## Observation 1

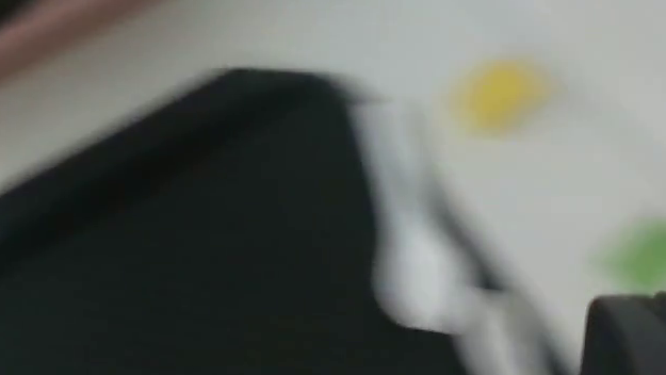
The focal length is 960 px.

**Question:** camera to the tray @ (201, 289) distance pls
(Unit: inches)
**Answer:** 22.2

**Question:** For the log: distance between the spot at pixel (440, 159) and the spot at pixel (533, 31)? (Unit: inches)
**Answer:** 5.0

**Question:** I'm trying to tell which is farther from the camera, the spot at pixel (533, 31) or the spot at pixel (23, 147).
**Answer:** spot at pixel (533, 31)

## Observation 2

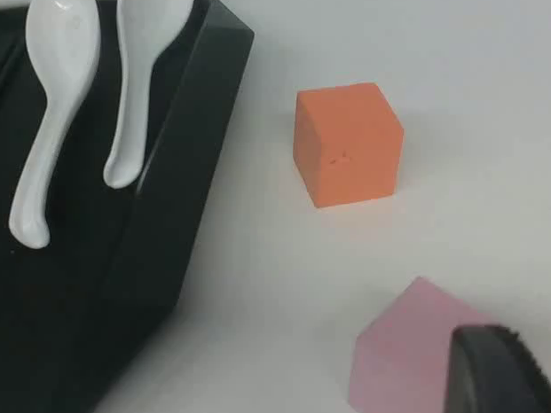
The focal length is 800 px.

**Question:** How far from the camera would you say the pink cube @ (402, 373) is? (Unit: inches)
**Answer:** 9.4

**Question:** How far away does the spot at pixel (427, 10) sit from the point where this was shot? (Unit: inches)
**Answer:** 17.3

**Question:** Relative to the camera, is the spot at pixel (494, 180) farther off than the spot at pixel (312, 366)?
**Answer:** Yep

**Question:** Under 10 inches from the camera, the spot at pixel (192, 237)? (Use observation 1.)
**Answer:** Nope

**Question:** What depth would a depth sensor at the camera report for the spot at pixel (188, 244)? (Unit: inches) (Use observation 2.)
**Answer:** 11.3

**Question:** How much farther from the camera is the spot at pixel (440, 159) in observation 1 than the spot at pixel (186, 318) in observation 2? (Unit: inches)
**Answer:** 13.7

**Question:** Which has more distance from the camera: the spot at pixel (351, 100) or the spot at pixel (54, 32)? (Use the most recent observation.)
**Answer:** spot at pixel (54, 32)

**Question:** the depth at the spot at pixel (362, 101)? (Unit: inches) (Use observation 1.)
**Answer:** 24.9

